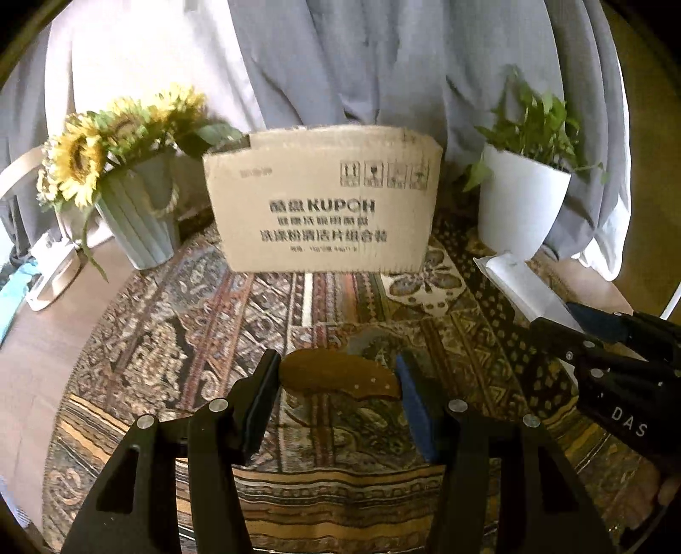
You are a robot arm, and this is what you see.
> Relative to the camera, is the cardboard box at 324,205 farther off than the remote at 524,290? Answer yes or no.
yes
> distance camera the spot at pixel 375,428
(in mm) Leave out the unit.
167
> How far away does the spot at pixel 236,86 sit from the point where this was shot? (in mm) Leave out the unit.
325
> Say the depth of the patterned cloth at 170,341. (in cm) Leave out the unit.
22.5
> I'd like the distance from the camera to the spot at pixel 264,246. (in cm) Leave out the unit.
27.6
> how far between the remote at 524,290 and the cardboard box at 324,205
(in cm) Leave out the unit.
18.8
